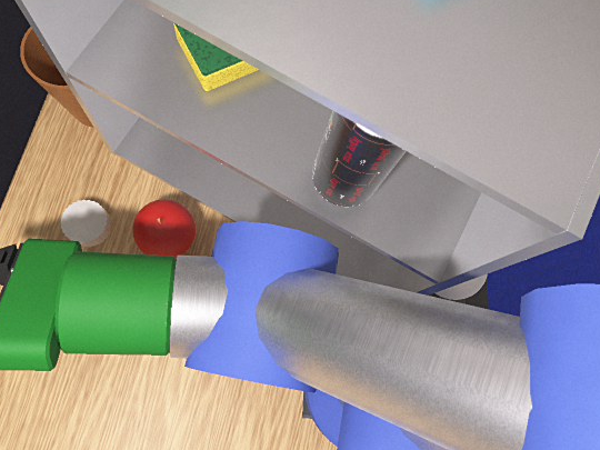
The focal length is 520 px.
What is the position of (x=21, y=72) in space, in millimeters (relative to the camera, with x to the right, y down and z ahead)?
(-464, -254, 853)

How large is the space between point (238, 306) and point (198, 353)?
45 mm

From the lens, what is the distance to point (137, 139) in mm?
570

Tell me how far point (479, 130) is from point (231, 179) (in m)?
0.359

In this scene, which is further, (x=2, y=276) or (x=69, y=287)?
(x=2, y=276)

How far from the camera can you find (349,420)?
37.4 centimetres

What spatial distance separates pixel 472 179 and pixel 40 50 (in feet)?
1.487

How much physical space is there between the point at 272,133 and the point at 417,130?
0.613 feet

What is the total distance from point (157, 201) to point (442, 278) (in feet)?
0.942

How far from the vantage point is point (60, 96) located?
0.492m

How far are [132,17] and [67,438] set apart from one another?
1.292 ft

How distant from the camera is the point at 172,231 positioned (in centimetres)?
50.2

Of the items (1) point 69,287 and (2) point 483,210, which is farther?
(2) point 483,210

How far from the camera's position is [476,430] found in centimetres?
24.1

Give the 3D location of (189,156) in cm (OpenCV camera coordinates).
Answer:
(-12.3, -7.7, 57.2)

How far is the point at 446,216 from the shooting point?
0.412 m

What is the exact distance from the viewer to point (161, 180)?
0.568m

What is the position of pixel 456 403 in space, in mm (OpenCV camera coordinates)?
(74, 85, 247)

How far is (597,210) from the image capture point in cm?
153.8

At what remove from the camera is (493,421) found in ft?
0.766
